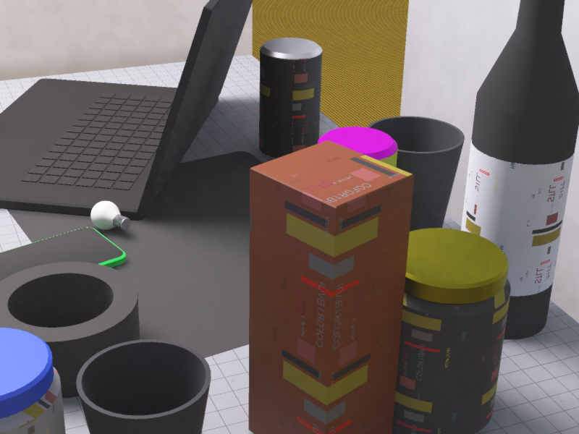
sensor-to-box at column 326, row 291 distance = 56.8 cm
the jar at column 450, row 333 observed depth = 62.1 cm
less depth (the bulb at column 108, row 216 vs the laptop at column 113, row 129) = the bulb
depth to the spot at column 116, row 118 = 114.7 cm
depth reading for the spot at column 508, row 317 = 77.0 cm
spatial distance the box at column 326, row 291 to the jar at column 450, row 333 = 10.1 cm
